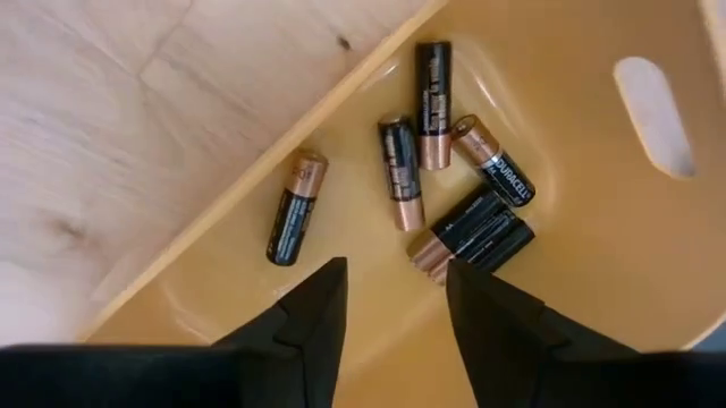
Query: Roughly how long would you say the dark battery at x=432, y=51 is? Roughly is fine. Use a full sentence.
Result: The overall length of the dark battery at x=432, y=51 works out to 5 centimeters.
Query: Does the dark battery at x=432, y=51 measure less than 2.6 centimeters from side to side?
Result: Yes
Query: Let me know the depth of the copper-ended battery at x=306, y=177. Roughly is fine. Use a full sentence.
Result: The camera sees the copper-ended battery at x=306, y=177 at a depth of 14 centimeters.
